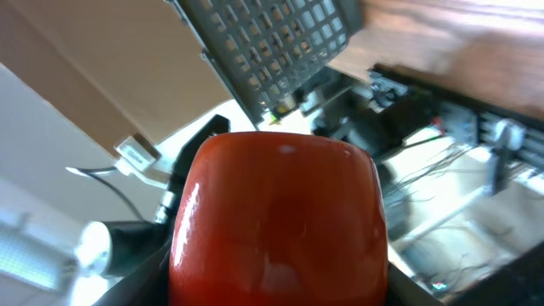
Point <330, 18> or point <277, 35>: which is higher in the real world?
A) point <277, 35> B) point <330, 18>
A
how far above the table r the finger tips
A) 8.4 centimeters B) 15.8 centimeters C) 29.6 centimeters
C
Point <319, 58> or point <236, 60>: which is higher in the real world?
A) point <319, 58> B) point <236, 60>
B
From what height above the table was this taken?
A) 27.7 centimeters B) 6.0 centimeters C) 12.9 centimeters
A
